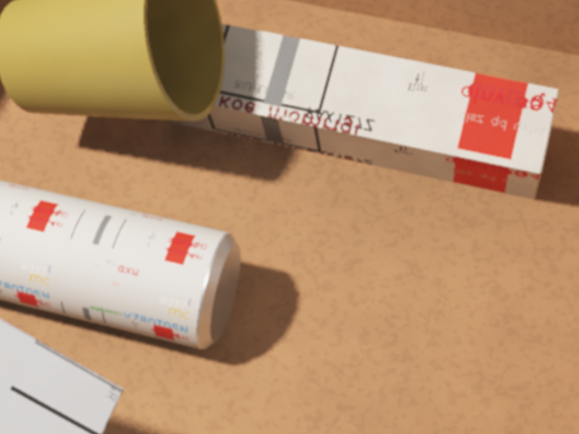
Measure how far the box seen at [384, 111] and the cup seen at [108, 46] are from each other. 139 millimeters
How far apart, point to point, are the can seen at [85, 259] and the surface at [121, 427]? 75 millimeters
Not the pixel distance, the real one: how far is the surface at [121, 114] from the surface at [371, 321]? 151 millimeters
